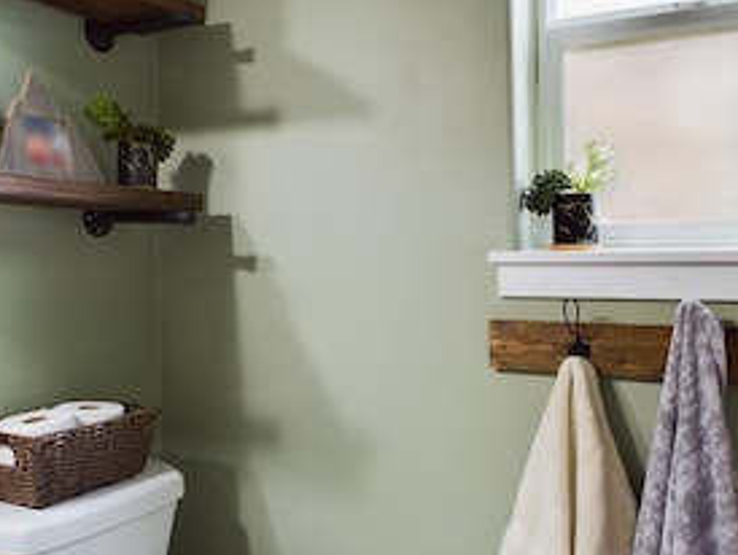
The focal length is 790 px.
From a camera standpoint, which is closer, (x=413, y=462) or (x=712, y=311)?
(x=712, y=311)

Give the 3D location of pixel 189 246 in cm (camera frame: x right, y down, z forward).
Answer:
(-40, -7, 174)

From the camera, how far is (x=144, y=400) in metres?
1.76

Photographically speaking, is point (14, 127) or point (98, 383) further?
point (98, 383)

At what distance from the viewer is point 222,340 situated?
1703 millimetres

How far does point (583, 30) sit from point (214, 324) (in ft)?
3.13

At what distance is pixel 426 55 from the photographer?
1.48 meters

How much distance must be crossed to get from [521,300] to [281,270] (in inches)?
19.9

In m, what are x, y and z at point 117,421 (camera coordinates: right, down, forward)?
(-0.45, 0.26, 1.41)

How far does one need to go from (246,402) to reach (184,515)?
1.03ft

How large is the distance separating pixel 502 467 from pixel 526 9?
85 centimetres

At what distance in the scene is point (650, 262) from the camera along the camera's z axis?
1286 millimetres

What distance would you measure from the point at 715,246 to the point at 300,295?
30.7 inches

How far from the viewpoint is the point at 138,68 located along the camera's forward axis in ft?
5.75

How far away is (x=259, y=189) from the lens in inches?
65.1

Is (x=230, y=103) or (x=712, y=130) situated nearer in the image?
(x=712, y=130)

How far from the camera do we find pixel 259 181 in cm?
165

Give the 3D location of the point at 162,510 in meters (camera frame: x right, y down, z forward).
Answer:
(-0.39, 0.44, 1.49)

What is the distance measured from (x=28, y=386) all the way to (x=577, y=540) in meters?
1.03

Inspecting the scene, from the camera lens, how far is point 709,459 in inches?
46.9

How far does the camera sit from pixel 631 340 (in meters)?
1.32
